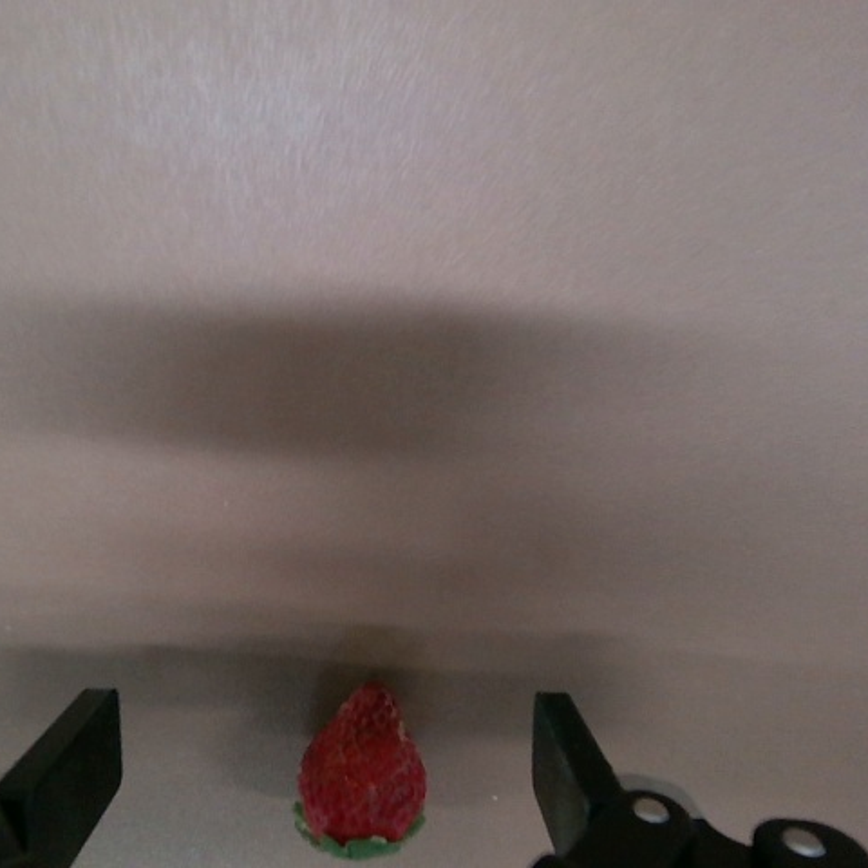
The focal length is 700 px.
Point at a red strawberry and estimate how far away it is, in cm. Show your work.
Location: (360, 776)
Opposite edges: (302, 765), (419, 760)
Span in pixels = sqrt((419 - 302)**2 + (765 - 760)**2) = 117 px
Physical span ~ 2.6 cm
Depth = focal length * physical span / span in pixels = 700 * 2.6 / 117 = 15.6 cm
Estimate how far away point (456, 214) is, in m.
0.142
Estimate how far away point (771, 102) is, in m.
0.139
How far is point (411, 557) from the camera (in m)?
0.163
